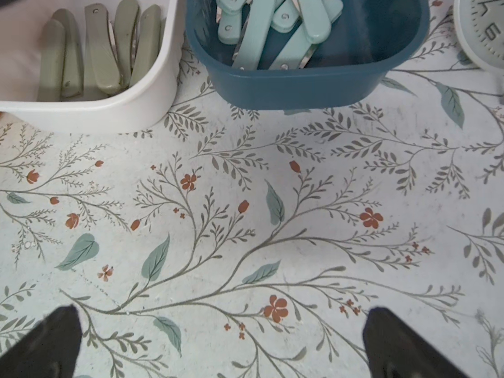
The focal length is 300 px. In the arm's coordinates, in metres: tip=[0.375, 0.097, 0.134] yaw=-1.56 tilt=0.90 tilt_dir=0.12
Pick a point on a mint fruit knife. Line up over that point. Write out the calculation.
Mint fruit knife: at (299, 49)
Going straight down, the gripper lands at: (245, 313)
Offset right in the picture: about 0.052 m
Offset up in the picture: about 0.194 m
Picture right, in the arm's axes = (cos(yaw), sin(yaw)) = (cos(-1.56), sin(-1.56)) = (0.011, -1.000)
Picture up, in the arm's axes = (-sin(yaw), cos(yaw)) = (1.000, 0.011)
Move = offset right * picture right + offset up * picture up = 0.052 * (0.011, -1.000) + 0.194 * (1.000, 0.011) = (0.195, -0.050) m
New position = tip + move = (0.375, 0.097) + (0.195, -0.050) = (0.570, 0.047) m
Length of the move = sqrt(0.195^2 + (-0.050)^2) = 0.201 m
Lined up to begin with (within 0.02 m)? 0.201 >= 0.02, so no
